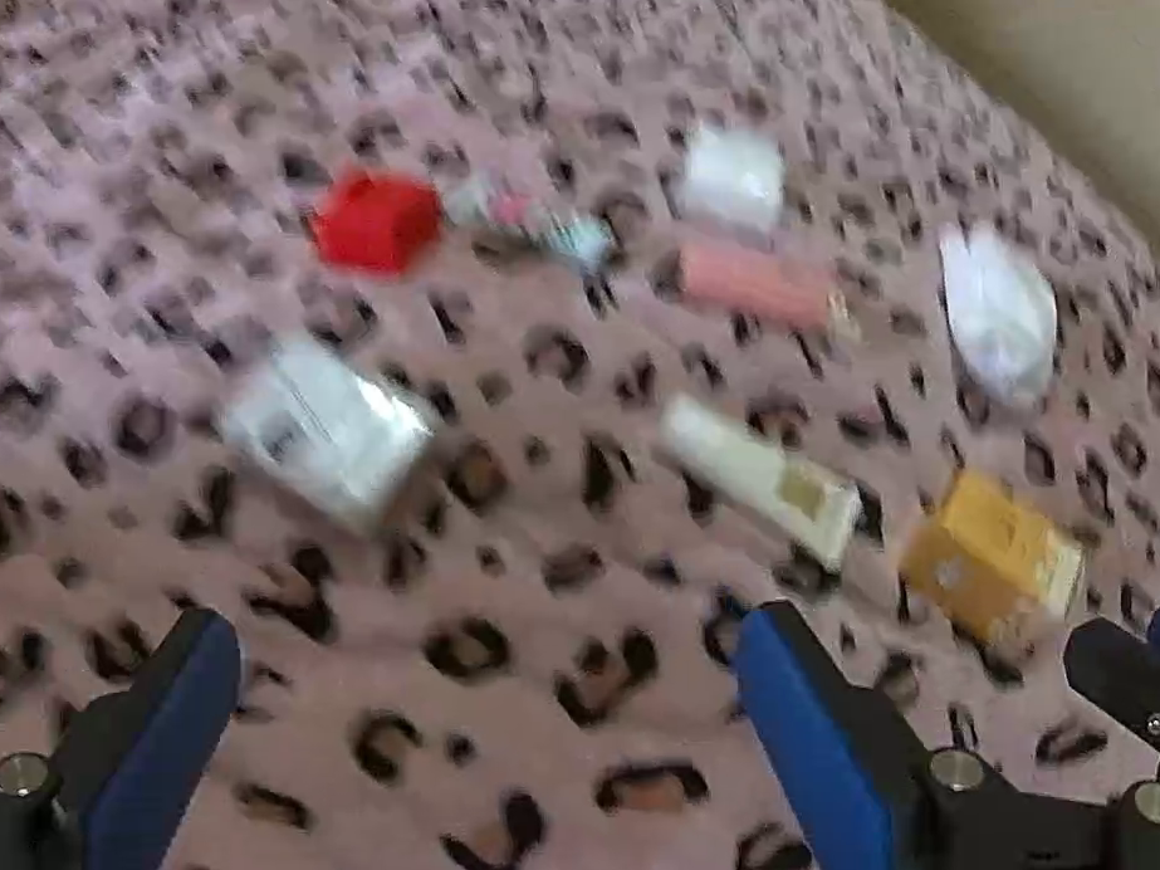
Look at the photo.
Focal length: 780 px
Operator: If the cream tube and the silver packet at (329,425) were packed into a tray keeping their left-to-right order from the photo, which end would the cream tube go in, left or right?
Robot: Right
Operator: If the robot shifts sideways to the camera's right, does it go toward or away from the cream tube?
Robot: Toward
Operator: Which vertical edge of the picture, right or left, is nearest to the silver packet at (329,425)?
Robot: Left
